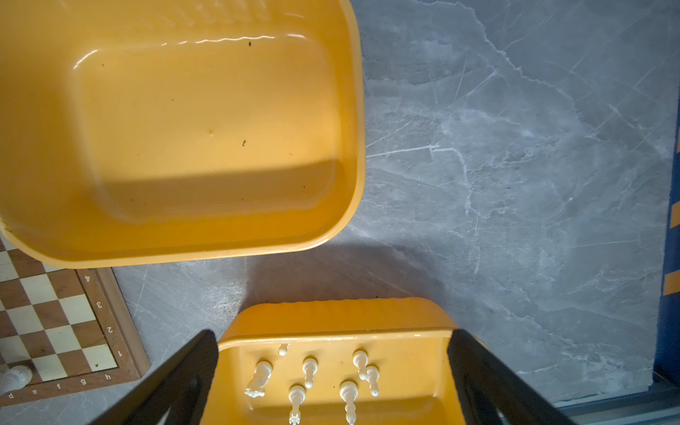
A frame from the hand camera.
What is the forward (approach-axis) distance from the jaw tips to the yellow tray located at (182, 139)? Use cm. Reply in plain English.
Roughly 14.7 centimeters.

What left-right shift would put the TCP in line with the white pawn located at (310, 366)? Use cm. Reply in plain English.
Looks like 2.1 centimeters to the left.

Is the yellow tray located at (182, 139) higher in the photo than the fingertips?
Yes.

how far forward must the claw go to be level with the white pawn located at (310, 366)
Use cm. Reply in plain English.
Roughly 8.8 centimeters.

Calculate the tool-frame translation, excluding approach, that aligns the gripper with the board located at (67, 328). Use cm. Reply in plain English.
Move 24.9 centimeters to the left and 11.1 centimeters down.

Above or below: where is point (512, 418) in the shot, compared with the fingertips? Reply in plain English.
Point (512, 418) appears below the fingertips in the shot.

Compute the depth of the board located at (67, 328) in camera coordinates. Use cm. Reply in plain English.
Roughly 22.5 centimeters.

